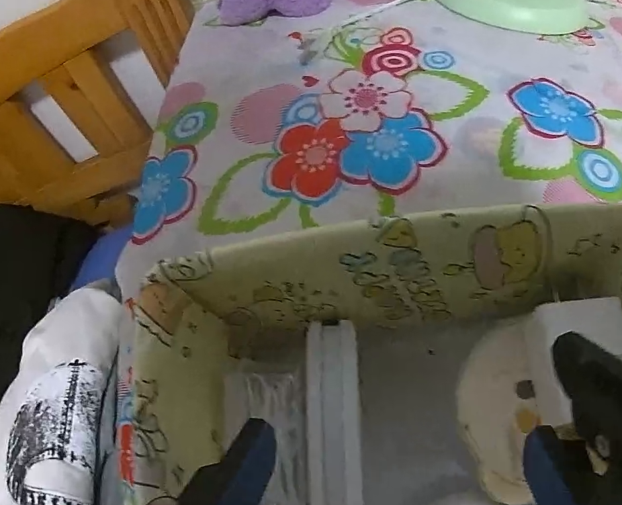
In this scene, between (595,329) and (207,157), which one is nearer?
(595,329)

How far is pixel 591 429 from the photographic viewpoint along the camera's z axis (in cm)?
6.2

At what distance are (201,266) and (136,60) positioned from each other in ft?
1.667

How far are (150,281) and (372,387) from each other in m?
0.117

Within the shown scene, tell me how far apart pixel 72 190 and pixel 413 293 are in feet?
2.361

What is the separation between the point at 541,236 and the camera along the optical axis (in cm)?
12.9

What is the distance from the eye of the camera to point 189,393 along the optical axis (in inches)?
5.52

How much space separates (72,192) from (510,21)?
2.366ft

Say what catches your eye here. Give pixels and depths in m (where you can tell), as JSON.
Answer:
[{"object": "wooden chair", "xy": [23, 117]}, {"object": "white remote", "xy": [336, 467], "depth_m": 0.140}, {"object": "yellow patterned box", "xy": [447, 252], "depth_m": 0.136}]

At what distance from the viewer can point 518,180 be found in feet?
0.791

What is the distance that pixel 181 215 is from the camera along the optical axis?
11.09 inches

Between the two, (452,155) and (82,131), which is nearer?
(452,155)

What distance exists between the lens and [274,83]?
0.330 m

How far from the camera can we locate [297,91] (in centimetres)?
31.9

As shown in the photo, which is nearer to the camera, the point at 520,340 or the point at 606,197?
the point at 520,340

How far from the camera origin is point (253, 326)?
0.170m

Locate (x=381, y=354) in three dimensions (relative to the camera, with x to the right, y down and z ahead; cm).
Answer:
(3.5, 5.1, 19.9)

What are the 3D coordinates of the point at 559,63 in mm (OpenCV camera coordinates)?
(208, -181, 294)
